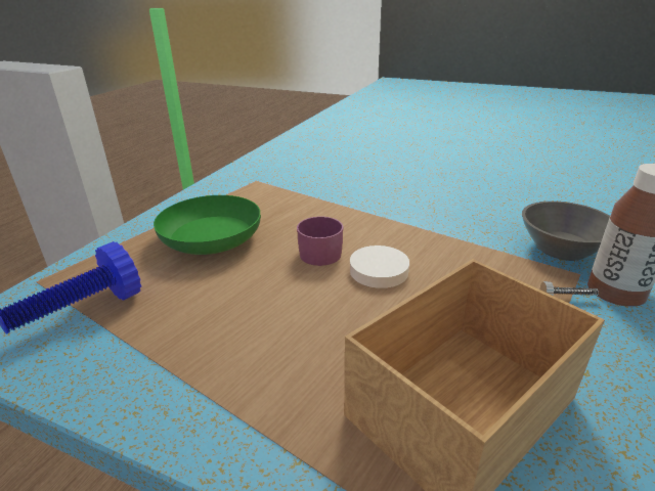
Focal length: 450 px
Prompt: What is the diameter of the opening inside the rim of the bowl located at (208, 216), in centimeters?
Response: 10.3

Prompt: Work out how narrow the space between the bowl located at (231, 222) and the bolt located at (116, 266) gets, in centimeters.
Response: 4.7

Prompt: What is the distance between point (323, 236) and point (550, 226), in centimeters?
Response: 23.3

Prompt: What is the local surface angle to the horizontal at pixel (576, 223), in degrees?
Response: 55

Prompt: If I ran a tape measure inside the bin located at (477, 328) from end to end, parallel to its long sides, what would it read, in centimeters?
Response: 11.4

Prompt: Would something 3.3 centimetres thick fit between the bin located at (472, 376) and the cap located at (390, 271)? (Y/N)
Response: Y

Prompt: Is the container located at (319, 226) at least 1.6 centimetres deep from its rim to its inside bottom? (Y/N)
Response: Y

